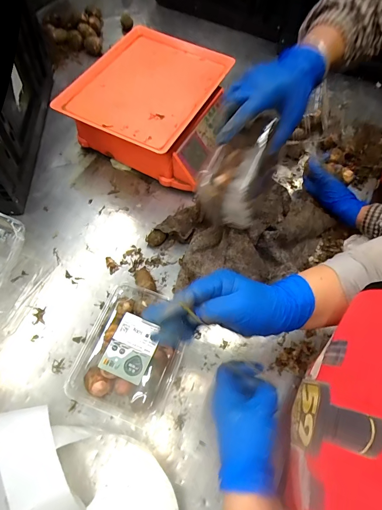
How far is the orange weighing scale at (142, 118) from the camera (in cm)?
65.7
